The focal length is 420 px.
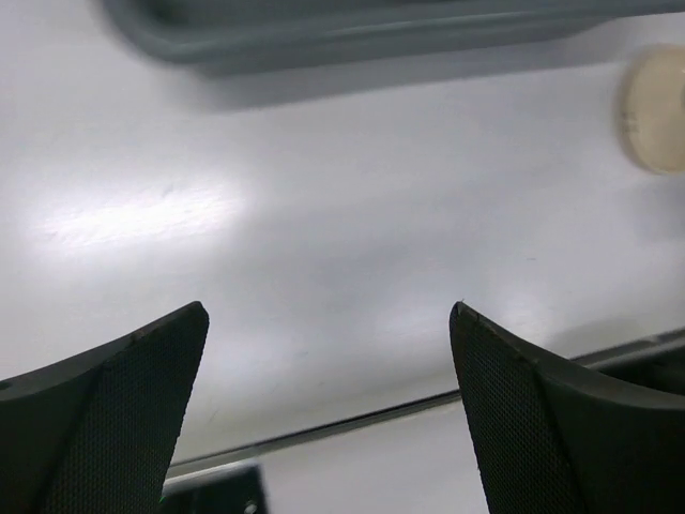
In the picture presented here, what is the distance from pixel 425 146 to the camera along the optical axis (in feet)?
1.474

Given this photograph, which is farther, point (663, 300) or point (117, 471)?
point (663, 300)

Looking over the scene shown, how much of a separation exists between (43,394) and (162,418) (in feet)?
0.147

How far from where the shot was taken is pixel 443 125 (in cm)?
45.2

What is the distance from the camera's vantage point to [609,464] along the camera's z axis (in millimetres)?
59

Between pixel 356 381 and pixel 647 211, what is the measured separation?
1.373ft

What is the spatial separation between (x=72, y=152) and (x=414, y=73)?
1.119ft

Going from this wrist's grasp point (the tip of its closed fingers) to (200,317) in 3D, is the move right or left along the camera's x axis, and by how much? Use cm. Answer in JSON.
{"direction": "left", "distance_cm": 4.1}

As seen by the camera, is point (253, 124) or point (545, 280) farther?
point (545, 280)

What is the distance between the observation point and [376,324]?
17.90 inches

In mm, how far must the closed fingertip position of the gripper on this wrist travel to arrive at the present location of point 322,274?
288

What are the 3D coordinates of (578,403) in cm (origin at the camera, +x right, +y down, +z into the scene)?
(3.8, 2.3, 6.6)

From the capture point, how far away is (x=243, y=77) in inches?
15.83

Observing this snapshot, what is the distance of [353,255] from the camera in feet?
1.451

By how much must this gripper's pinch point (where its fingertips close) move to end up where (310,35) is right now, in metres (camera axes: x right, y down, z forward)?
(-0.015, -0.164, 0.125)

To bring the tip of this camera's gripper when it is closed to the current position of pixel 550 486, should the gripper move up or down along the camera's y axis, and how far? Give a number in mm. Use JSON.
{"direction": "down", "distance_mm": 24}

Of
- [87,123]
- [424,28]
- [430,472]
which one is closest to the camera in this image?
[424,28]

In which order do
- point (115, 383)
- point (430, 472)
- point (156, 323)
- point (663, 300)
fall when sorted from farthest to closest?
point (663, 300), point (430, 472), point (156, 323), point (115, 383)

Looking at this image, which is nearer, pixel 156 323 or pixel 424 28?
pixel 156 323

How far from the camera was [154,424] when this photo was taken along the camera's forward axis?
10.6 centimetres

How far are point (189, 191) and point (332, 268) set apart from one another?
0.521 ft

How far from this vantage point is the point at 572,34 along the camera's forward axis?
1.517 ft

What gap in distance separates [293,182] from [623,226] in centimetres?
40.9

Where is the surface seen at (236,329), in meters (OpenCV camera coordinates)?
(-0.107, 0.069, 0.422)

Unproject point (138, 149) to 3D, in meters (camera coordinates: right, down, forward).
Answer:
(-0.190, -0.104, 0.388)

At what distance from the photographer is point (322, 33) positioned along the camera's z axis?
0.903ft

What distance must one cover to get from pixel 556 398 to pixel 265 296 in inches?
14.62
